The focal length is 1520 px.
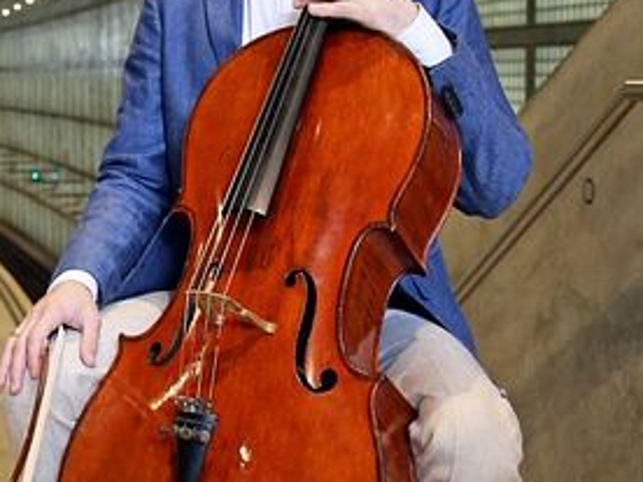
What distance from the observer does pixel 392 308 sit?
256 cm

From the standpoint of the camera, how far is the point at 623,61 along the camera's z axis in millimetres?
4121

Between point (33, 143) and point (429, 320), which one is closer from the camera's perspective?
point (429, 320)

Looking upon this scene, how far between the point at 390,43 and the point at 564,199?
8.00ft

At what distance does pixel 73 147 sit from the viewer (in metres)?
24.3

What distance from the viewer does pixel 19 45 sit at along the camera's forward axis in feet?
110

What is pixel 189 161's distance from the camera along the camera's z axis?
2.25 m

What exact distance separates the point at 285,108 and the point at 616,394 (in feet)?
7.53

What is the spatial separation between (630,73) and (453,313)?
68.9 inches

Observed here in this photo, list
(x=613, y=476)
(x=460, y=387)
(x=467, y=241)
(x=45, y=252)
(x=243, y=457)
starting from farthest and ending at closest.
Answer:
(x=45, y=252) > (x=467, y=241) > (x=613, y=476) > (x=460, y=387) > (x=243, y=457)

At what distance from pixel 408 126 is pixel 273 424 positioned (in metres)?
0.46

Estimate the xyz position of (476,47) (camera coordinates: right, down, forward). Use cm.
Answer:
(23, -29, 237)

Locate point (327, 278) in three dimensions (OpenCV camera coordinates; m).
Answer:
(0.01, 0.05, 2.03)

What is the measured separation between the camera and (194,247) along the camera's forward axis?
2.14 m

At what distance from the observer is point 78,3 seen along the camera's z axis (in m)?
24.0

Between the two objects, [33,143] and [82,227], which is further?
[33,143]

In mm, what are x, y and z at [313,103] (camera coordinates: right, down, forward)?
(-13, -195, 2175)

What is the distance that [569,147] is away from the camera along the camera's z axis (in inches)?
173

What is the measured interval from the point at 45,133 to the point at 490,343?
79.6 feet

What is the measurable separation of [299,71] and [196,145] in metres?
0.22

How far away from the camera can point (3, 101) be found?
123ft

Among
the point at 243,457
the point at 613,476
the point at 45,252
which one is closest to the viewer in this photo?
the point at 243,457

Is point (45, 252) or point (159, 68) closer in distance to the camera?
point (159, 68)
